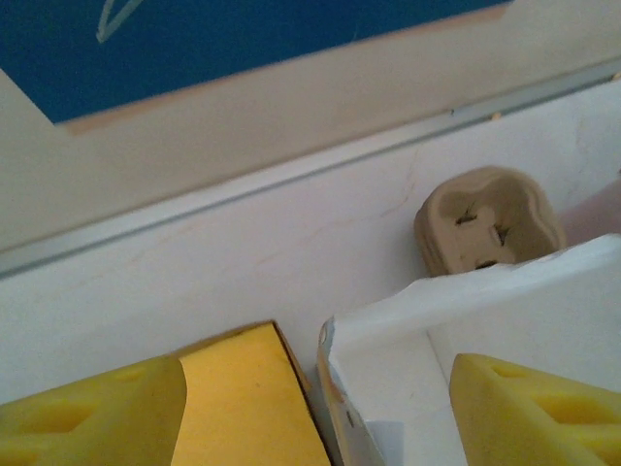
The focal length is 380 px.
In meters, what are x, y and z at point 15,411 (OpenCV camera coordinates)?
(-0.052, 0.031, 0.066)

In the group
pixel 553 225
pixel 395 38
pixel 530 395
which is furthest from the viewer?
pixel 395 38

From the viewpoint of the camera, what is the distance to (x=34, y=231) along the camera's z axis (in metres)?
0.38

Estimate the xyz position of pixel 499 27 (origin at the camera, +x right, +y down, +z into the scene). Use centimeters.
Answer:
(19.0, -20.6, 38.1)

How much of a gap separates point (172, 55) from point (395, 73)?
0.717 ft

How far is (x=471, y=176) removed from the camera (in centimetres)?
32.6

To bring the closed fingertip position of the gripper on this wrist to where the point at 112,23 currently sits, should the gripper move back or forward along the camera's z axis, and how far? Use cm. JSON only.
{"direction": "forward", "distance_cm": 13.6}

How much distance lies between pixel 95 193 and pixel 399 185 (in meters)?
0.31

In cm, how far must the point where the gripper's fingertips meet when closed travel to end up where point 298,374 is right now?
24.4

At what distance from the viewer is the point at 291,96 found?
1.155ft

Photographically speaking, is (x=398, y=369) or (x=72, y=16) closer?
(x=72, y=16)

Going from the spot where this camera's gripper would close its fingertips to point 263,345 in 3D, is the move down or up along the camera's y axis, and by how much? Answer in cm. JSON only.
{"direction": "down", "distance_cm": 6.2}

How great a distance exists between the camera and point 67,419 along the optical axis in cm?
7.2

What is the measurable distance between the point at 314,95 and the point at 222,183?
143 millimetres

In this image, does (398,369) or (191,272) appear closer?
(398,369)

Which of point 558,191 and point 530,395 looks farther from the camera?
point 558,191

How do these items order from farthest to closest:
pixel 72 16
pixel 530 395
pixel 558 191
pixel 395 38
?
pixel 558 191 > pixel 395 38 > pixel 72 16 > pixel 530 395

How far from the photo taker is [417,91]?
0.43 m

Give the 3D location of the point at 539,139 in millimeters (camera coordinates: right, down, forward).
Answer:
(273, -112, 454)

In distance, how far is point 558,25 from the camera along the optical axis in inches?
16.38

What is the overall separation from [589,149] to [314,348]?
15.73 inches

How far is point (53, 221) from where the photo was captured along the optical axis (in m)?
0.38

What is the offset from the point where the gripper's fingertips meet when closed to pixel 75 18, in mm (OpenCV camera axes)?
(-138, -159, 126)

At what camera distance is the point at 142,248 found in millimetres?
389

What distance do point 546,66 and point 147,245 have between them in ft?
1.75

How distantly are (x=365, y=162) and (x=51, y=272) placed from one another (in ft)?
1.14

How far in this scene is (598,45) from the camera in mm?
489
